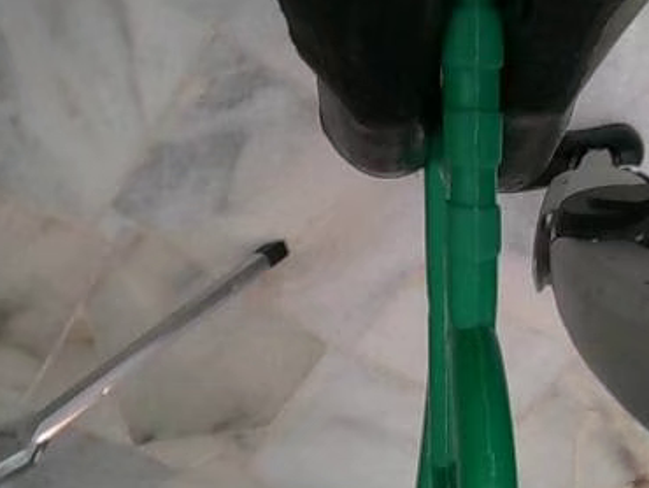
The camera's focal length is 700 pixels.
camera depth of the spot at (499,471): 63 mm
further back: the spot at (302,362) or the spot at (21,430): the spot at (302,362)
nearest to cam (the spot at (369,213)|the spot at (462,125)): the spot at (462,125)
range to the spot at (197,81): 787 mm
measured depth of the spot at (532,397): 896 mm
